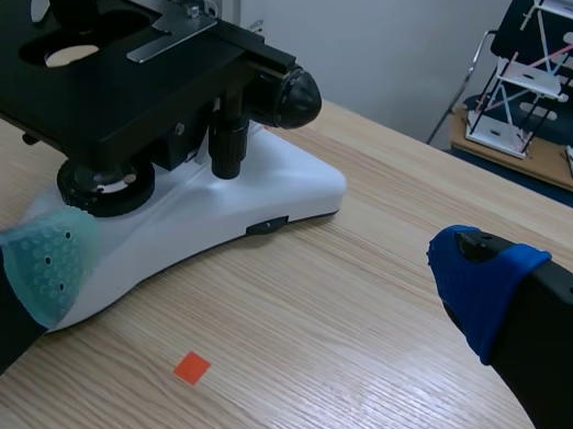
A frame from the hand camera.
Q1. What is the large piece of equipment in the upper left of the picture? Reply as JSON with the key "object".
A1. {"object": "microscope"}

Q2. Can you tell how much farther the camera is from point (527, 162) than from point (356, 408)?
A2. roughly 74.5 cm

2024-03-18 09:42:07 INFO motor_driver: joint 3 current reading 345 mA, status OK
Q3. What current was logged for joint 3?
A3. 345 mA

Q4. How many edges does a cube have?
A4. 12 edges

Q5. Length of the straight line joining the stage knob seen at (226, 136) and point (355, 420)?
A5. roughly 22.0 cm

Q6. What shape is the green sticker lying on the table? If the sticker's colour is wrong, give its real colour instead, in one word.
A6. Red

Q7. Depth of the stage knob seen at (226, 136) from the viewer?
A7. roughly 29.2 cm

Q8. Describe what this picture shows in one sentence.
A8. A microscope with a white base and a black stage stands on a light wooden table, with two dark gripper fingers, one tipped in teal and one in blue, reaching in from the sides.

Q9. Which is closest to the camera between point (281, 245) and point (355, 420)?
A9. point (355, 420)

